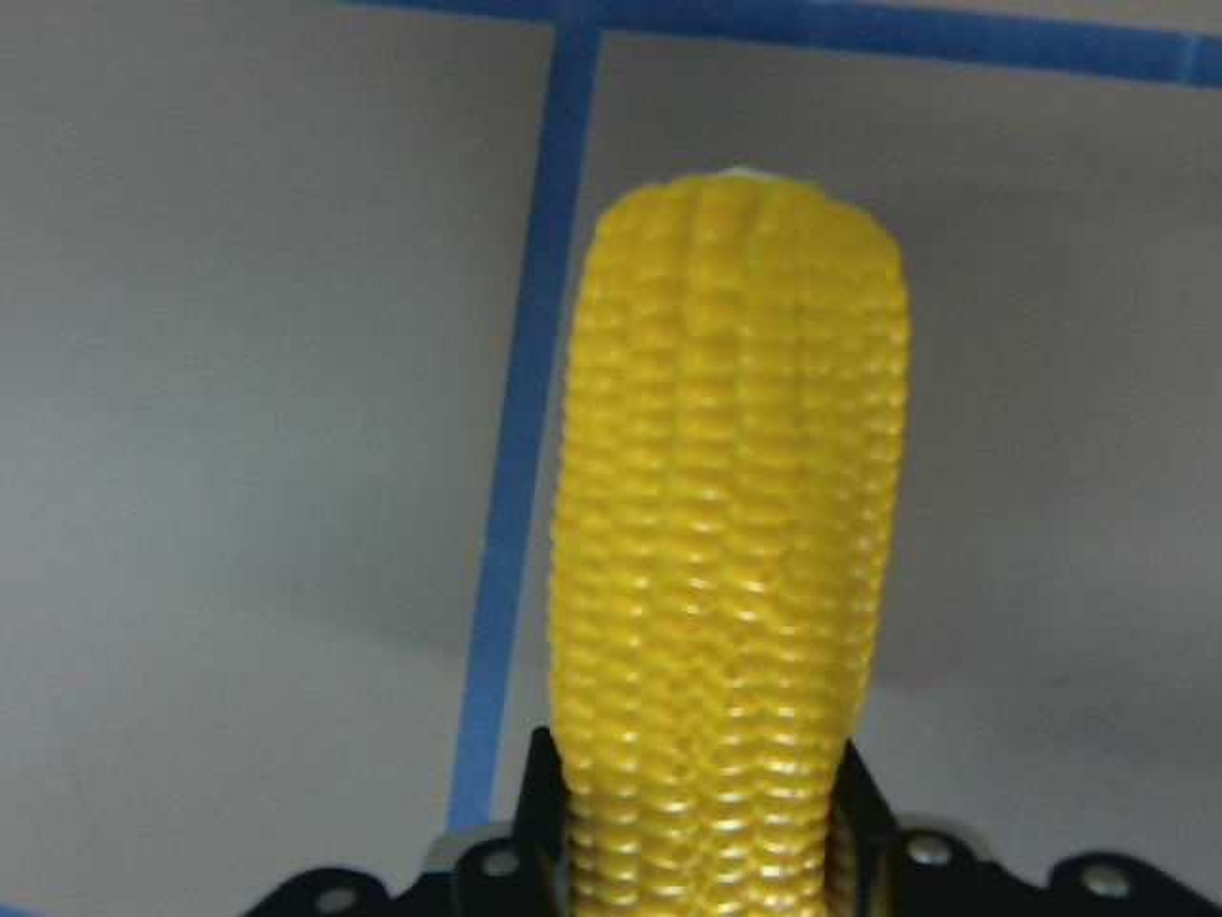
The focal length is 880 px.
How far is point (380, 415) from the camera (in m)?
0.197
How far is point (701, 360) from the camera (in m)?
0.127
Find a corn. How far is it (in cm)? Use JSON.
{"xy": [739, 339], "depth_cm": 12.7}
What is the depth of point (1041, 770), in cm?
18.1
